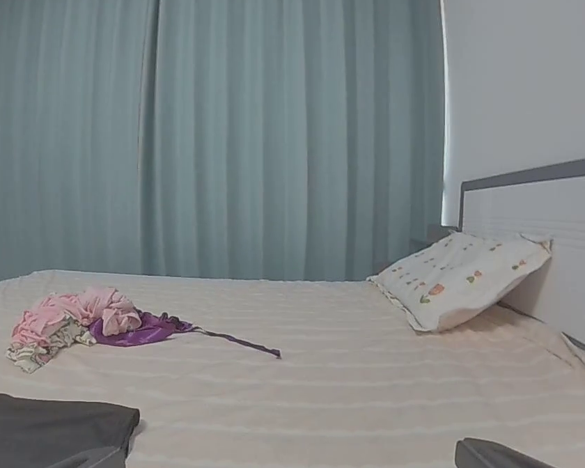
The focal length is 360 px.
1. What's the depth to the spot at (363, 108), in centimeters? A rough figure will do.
183 centimeters.
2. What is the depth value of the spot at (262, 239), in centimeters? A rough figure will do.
189 centimeters.
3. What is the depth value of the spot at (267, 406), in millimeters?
519 millimeters.
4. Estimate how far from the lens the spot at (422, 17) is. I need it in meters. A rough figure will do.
1.76 meters.
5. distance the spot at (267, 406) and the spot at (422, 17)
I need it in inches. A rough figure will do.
81 inches.
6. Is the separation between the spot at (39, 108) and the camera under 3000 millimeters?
Yep.
